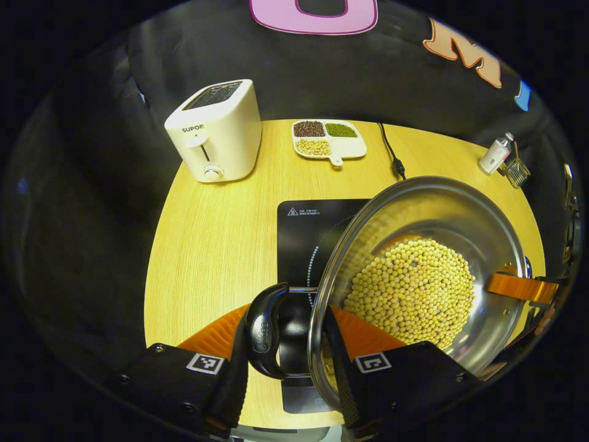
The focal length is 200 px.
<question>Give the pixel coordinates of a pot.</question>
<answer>418,276</answer>
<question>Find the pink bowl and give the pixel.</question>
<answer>Not in frame</answer>
